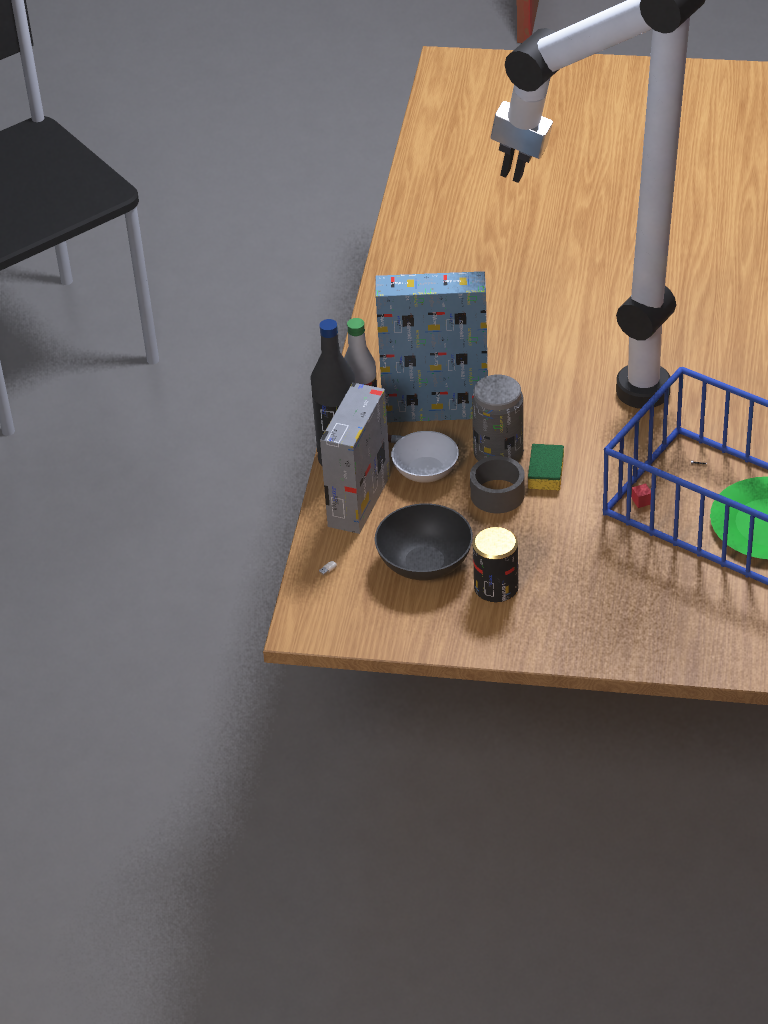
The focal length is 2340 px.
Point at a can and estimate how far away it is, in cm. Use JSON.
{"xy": [495, 564], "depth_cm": 381.1}
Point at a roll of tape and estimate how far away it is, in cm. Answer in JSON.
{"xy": [497, 496], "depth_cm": 400.5}
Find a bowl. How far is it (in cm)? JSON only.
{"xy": [423, 541], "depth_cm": 398.3}
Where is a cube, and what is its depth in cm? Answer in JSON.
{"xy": [641, 495], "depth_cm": 401.0}
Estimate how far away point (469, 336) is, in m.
4.080
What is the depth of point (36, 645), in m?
4.699
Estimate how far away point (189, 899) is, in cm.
422.3
